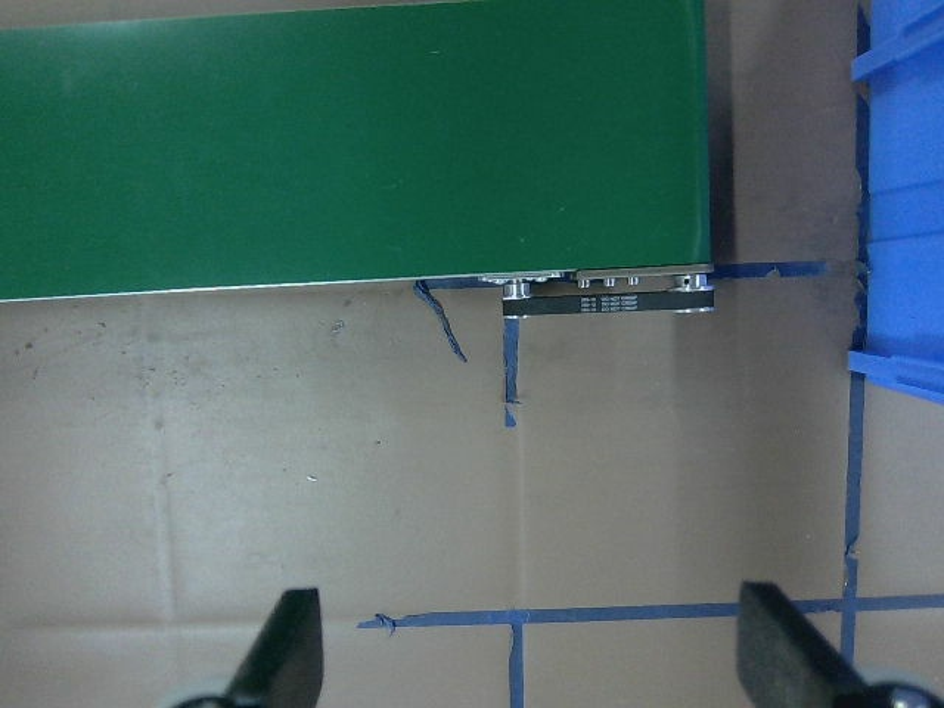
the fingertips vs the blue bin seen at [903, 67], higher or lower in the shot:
Lower.
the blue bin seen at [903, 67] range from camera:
0.399 m.
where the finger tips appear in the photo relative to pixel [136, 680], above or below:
Above.
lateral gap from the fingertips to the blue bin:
0.239 m to the right.
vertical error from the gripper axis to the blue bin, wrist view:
0.204 m up.
